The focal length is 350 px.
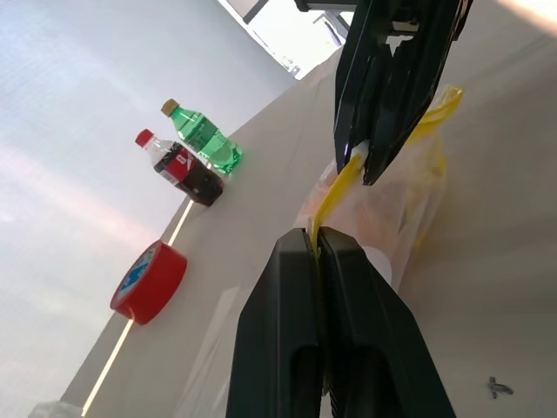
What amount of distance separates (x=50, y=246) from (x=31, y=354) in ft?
0.716

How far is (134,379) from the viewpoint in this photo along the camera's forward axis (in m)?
0.379

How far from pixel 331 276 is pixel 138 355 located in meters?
0.418

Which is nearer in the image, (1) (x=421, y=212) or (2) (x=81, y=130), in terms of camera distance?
(1) (x=421, y=212)

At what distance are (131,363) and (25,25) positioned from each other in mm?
828

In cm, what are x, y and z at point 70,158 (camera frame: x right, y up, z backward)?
(-48.8, 12.5, -80.4)

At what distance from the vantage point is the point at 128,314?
464 mm

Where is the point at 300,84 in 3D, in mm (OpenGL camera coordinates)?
(43, 245, -659)

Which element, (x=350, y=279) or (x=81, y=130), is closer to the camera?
(x=350, y=279)

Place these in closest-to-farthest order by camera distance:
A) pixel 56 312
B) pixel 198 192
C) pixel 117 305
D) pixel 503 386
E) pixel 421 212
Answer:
pixel 503 386, pixel 421 212, pixel 117 305, pixel 198 192, pixel 56 312

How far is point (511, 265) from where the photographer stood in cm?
14.6

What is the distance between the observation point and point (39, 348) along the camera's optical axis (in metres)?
0.684

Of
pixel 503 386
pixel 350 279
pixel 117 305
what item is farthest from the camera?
pixel 117 305

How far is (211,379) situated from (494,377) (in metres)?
0.202

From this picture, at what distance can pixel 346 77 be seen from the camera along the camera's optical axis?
0.129 m

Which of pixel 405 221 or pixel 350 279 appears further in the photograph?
pixel 405 221

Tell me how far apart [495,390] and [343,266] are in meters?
0.097

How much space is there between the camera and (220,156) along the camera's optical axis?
0.617m

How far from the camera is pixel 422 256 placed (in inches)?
7.21

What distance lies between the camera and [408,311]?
0.065m

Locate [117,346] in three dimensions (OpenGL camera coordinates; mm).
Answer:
(-233, -195, -495)

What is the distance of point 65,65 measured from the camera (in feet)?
2.722

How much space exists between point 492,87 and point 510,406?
7.86 inches
